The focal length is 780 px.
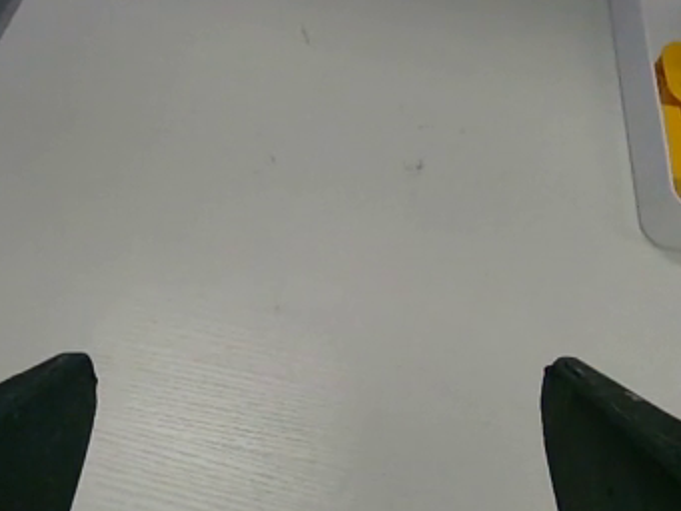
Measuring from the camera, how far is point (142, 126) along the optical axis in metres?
0.496

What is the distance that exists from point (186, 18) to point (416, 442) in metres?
0.333

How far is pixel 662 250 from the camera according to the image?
50.8cm

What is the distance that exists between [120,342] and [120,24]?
0.239 meters

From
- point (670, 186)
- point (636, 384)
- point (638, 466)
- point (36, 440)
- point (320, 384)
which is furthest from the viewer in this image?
point (670, 186)

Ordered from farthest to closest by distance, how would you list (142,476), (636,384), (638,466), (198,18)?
(198,18) → (636,384) → (142,476) → (638,466)

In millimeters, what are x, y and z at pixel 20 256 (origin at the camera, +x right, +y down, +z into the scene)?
(-179, 1, 437)

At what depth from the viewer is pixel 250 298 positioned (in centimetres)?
44.5

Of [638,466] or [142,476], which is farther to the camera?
[142,476]

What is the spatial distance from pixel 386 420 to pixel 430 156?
187 millimetres

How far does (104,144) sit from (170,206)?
0.061 meters

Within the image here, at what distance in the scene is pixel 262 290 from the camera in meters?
0.448

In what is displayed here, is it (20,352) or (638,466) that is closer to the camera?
(638,466)

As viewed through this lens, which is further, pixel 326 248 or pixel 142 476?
pixel 326 248

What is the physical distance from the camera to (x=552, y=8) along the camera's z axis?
0.617m

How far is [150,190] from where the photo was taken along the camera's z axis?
1.550 feet

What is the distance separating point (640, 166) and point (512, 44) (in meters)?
0.136

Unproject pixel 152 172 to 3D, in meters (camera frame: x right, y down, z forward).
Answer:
(-0.115, -0.050, 0.479)

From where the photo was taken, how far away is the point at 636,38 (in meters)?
0.567

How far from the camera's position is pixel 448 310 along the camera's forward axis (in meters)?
0.460

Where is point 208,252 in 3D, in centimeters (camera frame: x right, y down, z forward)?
(-7.7, -0.1, 45.6)

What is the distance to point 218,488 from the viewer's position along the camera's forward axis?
0.386 meters

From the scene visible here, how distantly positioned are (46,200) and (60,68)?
0.343 ft
